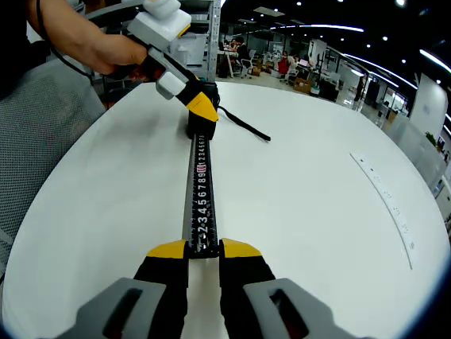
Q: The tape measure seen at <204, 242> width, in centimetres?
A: 2.4
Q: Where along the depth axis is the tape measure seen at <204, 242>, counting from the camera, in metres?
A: 0.119
